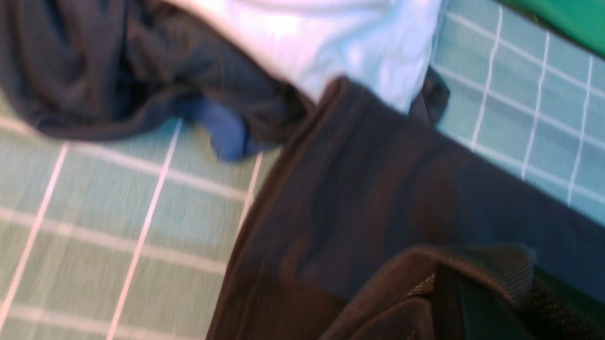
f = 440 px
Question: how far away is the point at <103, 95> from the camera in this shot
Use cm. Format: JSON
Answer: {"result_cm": 17.5}

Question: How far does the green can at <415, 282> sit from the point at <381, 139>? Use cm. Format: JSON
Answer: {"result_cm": null}

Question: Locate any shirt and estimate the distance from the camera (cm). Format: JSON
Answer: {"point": [384, 188], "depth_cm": 26.8}

